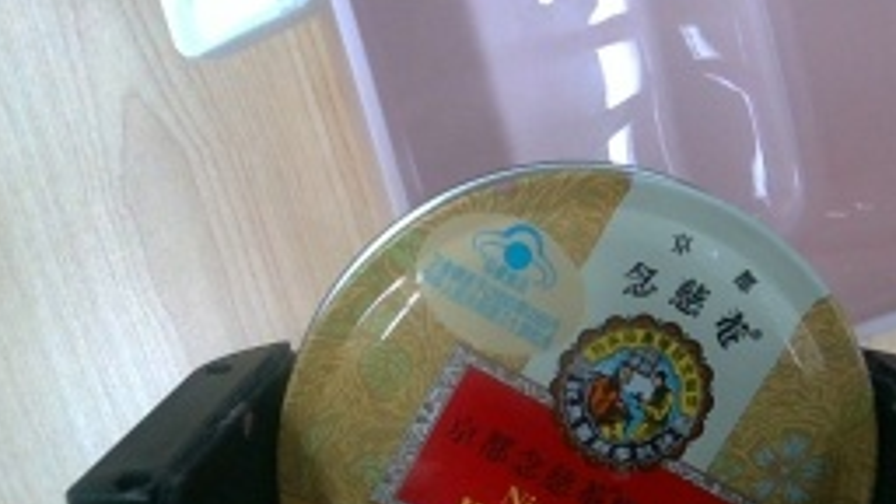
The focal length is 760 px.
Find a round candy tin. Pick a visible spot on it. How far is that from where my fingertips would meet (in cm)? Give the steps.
Where the fingertips would meet: pixel (549, 404), depth ~ 11.2 cm
Round candy tin: pixel (579, 439), depth ~ 8.2 cm
Ahead = object depth - fingertip depth = 8.2 - 11.2 = -3.0 cm
Right of the fingertips ~ 0.1 cm
Down from the fingertips ~ 0.2 cm
Distance = sqrt(ahead**2 + right**2 + down**2) = sqrt((-3.0)**2 + 0.1**2 + 0.2**2) = 3.0 cm
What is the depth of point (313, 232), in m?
0.25
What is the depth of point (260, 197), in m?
0.24
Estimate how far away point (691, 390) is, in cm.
8.1
